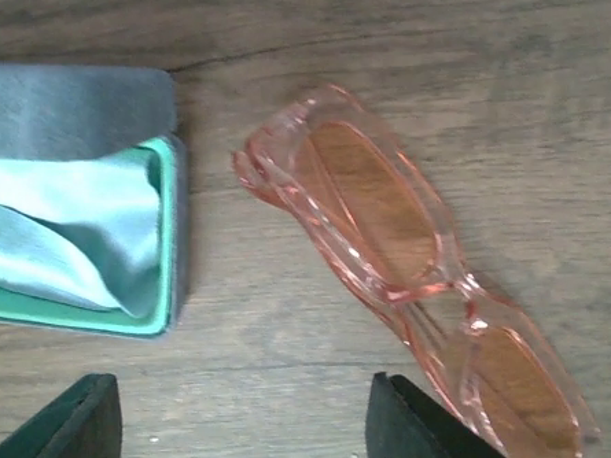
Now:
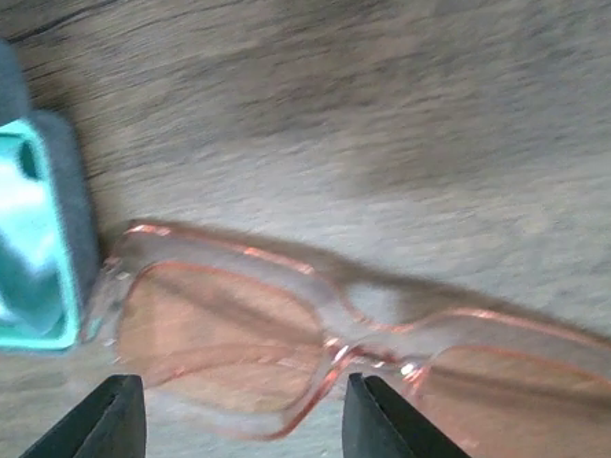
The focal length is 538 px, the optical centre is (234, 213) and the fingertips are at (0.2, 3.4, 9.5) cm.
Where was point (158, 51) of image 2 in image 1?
[271, 98]
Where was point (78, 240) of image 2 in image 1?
[180, 241]
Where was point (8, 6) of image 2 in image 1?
[152, 47]
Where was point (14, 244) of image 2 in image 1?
[116, 240]
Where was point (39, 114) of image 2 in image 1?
[172, 134]
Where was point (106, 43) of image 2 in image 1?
[229, 87]
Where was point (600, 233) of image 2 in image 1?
[595, 277]
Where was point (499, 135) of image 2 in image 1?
[526, 194]
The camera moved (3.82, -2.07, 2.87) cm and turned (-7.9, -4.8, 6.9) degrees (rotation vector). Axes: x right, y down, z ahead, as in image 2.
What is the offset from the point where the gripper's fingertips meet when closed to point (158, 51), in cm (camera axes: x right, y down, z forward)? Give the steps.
In image 1: (271, 98)
Lens distortion: small
Corrected for the turn = (271, 98) rotated by (7.9, 4.8, -6.9) degrees = (300, 10)
Disparity in x = 300 - 158 = 142 px
Pixels from centre = 300 - 234 = 66 px
Depth = (focal length × move right - pixels from centre × move ahead) / disparity = (538 × 3.82 - 66 × 2.87) / 142 = (2055.16 - 189.42) / 142 = 1865.74 / 142 = 13.1 cm
Right of the camera = (x - centre x) × depth / focal length = (158 - 234) × 13.1 / 538 = -1.9 cm
Down from the camera = (y - centre y) × depth / focal length = (51 - 213) × 13.1 / 538 = -3.9 cm
Offset = (right, down, depth) - fingertips = (-1.9, -3.9, 13.1) - (0.2, 3.4, 9.5) = (-2.1, -7.3, 3.6) cm
Is that point where the fingertips would close? no
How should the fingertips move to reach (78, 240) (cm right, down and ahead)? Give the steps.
In image 1: (180, 241)
Lens distortion: small
Corrected for the turn = (180, 241) rotated by (7.9, 4.8, -6.9) degrees = (224, 170)
Disparity in x = 224 - 78 = 146 px
Pixels from centre = 224 - 234 = -10 px
Depth = (focal length × move right - pixels from centre × move ahead) / disparity = (538 × 3.82 - (-10) × 2.87) / 146 = (2055.16 - (-28.7)) / 146 = 2083.86 / 146 = 14.3 cm
Right of the camera = (x - centre x) × depth / focal length = (78 - 234) × 14.3 / 538 = -4.1 cm
Down from the camera = (y - centre y) × depth / focal length = (240 - 213) × 14.3 / 538 = 0.7 cm
Offset = (right, down, depth) - fingertips = (-4.1, 0.7, 14.3) - (0.2, 3.4, 9.5) = (-4.3, -2.7, 4.8) cm
Is that point where the fingertips would close? no
